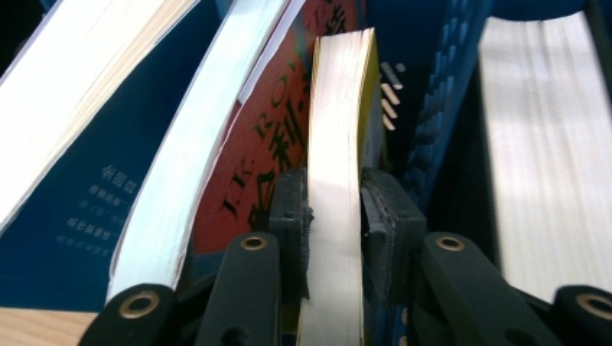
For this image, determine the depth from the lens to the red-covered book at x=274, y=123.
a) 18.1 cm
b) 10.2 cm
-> b
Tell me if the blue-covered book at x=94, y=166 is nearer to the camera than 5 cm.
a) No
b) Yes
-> a
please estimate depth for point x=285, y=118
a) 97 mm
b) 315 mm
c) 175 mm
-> a
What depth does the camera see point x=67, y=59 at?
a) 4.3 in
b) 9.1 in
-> a
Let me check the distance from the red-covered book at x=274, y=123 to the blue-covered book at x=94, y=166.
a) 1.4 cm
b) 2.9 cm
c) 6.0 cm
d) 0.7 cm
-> c
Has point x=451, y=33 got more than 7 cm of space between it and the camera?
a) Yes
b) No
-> a
